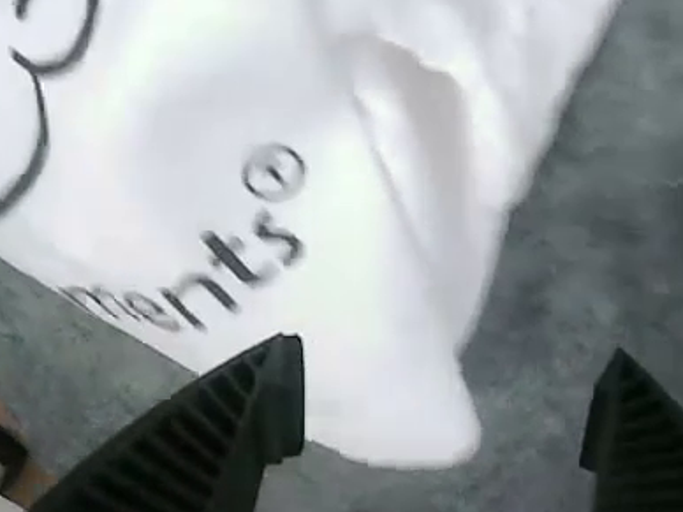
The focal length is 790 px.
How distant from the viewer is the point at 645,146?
0.223m

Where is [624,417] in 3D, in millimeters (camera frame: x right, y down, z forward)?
(38, 22, 106)

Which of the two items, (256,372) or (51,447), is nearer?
(256,372)

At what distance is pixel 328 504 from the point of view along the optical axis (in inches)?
10.59

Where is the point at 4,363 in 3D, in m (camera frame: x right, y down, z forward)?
(-0.102, 0.032, 0.243)

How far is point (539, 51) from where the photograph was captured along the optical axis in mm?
208

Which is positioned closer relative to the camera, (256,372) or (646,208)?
(256,372)

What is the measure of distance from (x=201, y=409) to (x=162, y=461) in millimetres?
13

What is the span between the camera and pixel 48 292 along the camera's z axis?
0.773 feet

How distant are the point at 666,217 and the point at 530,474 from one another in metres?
0.097

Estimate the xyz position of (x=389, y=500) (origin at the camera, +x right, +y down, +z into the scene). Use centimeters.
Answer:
(1.6, 8.2, 27.0)

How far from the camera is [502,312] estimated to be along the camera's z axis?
243mm

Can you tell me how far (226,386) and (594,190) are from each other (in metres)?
0.148

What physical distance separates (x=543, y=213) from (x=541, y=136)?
0.97 inches

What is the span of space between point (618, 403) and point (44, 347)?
0.183 metres

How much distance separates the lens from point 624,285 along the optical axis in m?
0.241

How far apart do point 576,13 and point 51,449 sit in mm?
202

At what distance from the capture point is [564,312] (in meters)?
0.244

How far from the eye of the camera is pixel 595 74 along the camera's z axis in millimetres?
215

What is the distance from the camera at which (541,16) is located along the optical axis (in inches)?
8.07
